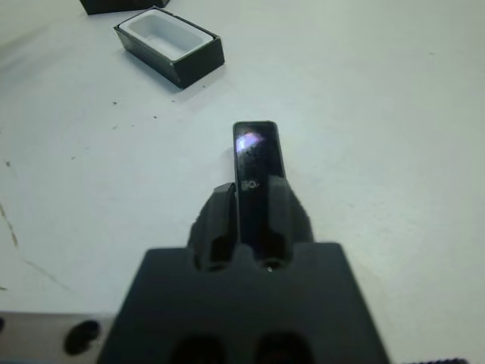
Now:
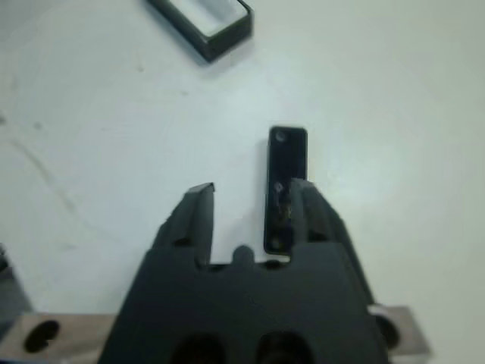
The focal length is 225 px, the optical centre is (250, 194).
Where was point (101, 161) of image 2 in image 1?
[61, 191]
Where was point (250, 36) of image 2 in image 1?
[221, 63]
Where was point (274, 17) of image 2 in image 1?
[245, 47]
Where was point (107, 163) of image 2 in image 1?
[66, 192]
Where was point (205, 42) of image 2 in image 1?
[171, 65]
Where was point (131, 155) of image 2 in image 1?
[93, 181]
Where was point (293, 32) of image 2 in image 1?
[264, 55]
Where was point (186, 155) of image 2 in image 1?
[152, 174]
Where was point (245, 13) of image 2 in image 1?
[212, 39]
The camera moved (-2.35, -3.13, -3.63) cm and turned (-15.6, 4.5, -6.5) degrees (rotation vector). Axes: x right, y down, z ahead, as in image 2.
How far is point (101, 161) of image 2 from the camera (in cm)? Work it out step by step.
In image 1: (61, 191)
Lens distortion: small
Corrected for the turn = (61, 191) rotated by (15.6, -4.5, 6.5) degrees = (22, 99)
Shift in x = 22 - 101 = -79 px
Pixels from centre = 22 - 250 = -228 px
Depth = (focal length · move right - pixels from centre · move ahead) / shift = (225 · (-2.35) - (-228) · (-3.63)) / (-79) = (-528.75 - 827.64) / (-79) = -1356.39 / (-79) = 17.2 cm
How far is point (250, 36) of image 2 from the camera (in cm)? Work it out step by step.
In image 1: (221, 63)
Lens distortion: small
Corrected for the turn = (221, 63) rotated by (15.6, -4.5, 6.5) degrees = (216, -45)
Shift in y = -45 - 36 = -81 px
Pixels from centre = -45 - 194 = -239 px
Depth = (focal length · move down - pixels from centre · move ahead) / shift = (225 · (-3.13) - (-239) · (-3.63)) / (-81) = (-704.25 - 867.57) / (-81) = -1571.82 / (-81) = 19.4 cm
